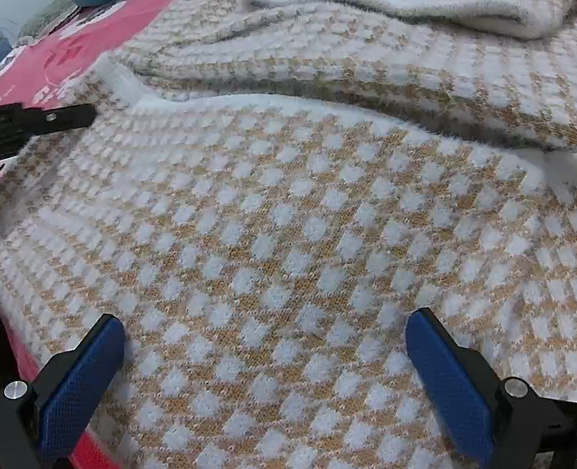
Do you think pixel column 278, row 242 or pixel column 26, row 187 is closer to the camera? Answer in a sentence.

When pixel column 278, row 242 and pixel column 26, row 187 are compared by distance to the camera, the closer is pixel column 278, row 242.

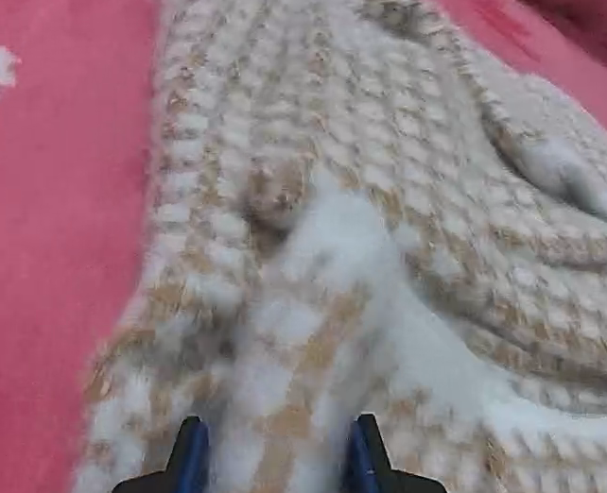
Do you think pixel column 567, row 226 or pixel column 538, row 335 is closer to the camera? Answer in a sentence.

When pixel column 567, row 226 and pixel column 538, row 335 are compared by distance to the camera, the closer is pixel column 538, row 335.

